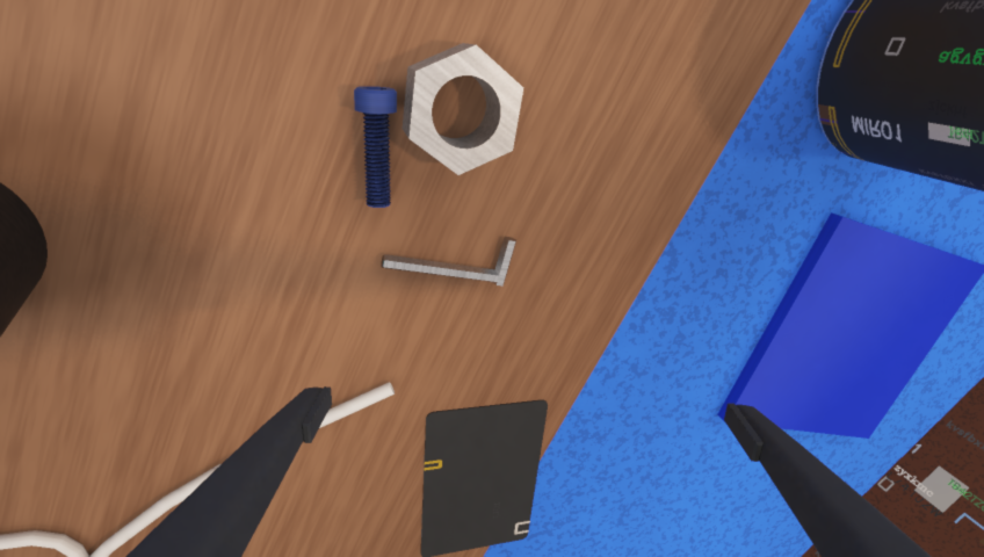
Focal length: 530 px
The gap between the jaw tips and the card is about 4.8 inches.
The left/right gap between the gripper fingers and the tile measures 6.5 inches right.
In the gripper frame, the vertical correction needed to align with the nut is 2.6 inches up.
